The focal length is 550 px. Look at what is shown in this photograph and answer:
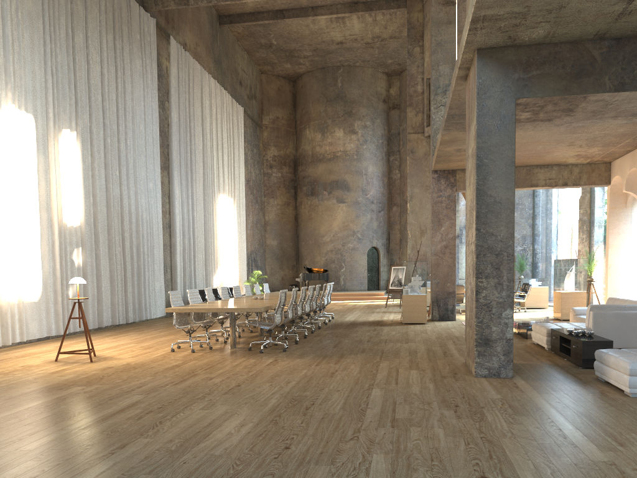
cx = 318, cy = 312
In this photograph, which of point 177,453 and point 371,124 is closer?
point 177,453

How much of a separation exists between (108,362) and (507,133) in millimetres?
6326

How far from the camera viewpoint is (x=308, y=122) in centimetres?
2819

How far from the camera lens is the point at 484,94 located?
6.36 meters

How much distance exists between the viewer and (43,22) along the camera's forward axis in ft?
36.1

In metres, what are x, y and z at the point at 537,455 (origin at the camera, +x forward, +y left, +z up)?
(3.80, -1.52, -0.99)

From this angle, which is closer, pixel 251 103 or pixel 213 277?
pixel 213 277

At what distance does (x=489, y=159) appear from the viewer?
641 centimetres

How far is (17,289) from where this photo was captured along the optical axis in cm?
1020

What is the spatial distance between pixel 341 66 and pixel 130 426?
26281 millimetres

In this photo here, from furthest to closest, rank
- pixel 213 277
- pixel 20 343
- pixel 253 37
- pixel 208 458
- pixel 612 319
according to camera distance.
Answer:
pixel 253 37 → pixel 213 277 → pixel 20 343 → pixel 612 319 → pixel 208 458

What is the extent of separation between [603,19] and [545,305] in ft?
44.0

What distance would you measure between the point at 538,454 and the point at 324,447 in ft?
4.94

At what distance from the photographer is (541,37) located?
239 inches

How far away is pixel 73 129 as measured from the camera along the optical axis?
11.9 meters

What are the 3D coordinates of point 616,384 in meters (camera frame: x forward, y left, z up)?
(5.79, -3.16, -0.76)

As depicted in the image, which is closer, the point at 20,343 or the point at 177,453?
the point at 177,453

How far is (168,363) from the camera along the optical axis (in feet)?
26.4

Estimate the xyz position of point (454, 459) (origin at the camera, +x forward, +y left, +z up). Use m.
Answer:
(3.74, -0.93, -1.00)

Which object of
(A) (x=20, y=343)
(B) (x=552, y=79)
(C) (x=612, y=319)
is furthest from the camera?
(A) (x=20, y=343)

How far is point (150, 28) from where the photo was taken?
51.2 ft

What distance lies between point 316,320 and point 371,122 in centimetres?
1643

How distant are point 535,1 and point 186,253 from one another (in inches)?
559
